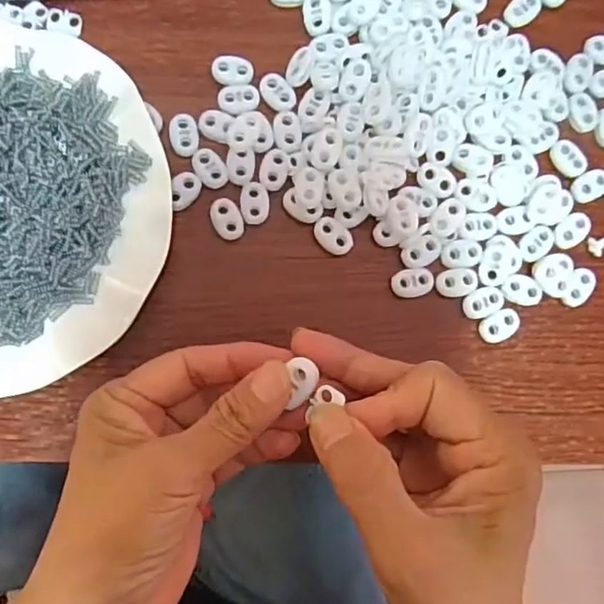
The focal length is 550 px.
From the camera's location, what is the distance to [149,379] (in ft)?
0.73

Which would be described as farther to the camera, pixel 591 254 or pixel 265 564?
pixel 265 564

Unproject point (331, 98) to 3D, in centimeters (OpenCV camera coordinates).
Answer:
(1.5, -11.1, 31.5)

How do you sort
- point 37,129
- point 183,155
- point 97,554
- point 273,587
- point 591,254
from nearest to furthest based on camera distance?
point 97,554 → point 37,129 → point 183,155 → point 591,254 → point 273,587

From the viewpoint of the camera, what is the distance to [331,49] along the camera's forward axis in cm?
31.9

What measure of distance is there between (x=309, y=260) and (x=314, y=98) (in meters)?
0.09

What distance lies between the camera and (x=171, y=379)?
8.80 inches

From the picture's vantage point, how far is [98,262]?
10.85 inches

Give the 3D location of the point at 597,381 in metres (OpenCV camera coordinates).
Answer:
(0.165, 0.045, 0.325)

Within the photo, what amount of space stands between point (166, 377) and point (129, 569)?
0.07m

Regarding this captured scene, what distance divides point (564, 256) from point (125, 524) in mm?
266

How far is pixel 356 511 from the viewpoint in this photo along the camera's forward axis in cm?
18.7

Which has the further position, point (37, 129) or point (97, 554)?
point (37, 129)

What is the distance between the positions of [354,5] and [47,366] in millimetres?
254

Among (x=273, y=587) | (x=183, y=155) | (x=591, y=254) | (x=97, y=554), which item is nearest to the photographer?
(x=97, y=554)

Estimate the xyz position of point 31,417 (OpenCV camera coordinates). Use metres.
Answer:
(-0.141, 0.060, 0.275)

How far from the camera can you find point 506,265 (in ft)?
1.02

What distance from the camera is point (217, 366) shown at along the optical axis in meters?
0.22

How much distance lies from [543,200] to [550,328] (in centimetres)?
7.1

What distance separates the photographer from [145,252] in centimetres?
27.4

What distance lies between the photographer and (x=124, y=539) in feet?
0.58

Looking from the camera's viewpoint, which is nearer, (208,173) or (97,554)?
(97,554)

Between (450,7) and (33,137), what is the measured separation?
9.47 inches
